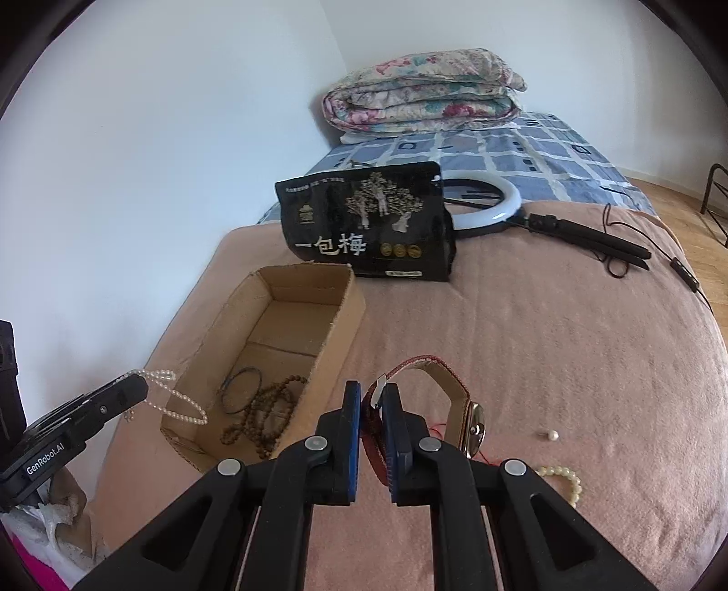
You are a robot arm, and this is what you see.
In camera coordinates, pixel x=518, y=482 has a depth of 5.8 centimeters.
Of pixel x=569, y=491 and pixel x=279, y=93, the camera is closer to pixel x=569, y=491.
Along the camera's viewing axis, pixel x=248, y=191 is 65.4 centimeters out.
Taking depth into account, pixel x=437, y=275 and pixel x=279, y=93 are 84.6 centimeters apart.
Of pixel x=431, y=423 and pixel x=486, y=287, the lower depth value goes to pixel x=431, y=423.
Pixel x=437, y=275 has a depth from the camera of 33.8 centimeters.
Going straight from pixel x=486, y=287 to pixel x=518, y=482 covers 29.4 centimeters.
